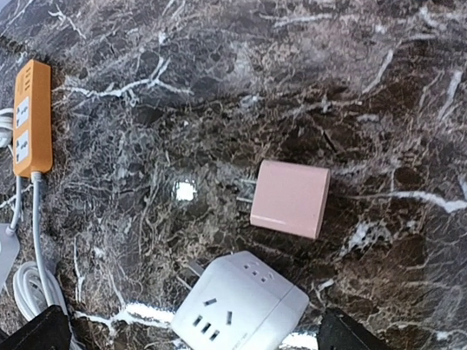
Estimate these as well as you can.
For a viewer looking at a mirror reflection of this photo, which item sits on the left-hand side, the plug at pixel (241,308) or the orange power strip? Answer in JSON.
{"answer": "the plug"}
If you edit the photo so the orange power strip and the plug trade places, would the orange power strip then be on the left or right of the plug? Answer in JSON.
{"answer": "right"}
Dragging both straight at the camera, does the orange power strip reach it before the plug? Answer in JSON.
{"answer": "no"}
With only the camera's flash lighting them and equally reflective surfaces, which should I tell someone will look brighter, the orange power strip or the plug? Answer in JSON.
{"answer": "the plug"}
